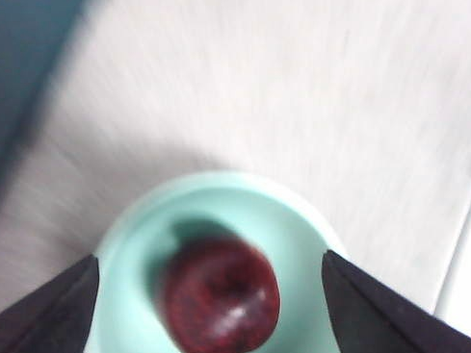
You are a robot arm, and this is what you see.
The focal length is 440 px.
1. Next target the red fruit at pixel 219,296: what gripper-frame move gets the fingertips there? A rough figure will do.
Right: 0 inches / down: 2 inches / forward: 2 inches
